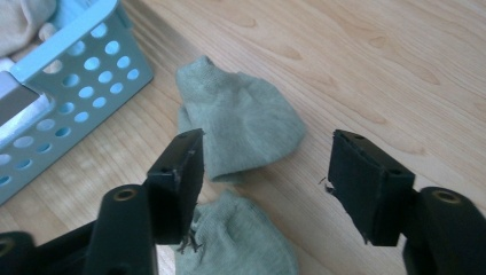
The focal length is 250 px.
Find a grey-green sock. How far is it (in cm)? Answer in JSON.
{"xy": [235, 105], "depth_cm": 18.4}
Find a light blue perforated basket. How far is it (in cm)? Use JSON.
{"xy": [92, 49], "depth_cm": 13.8}
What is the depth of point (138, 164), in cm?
18.0
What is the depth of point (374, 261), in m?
0.159
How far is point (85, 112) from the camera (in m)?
0.168
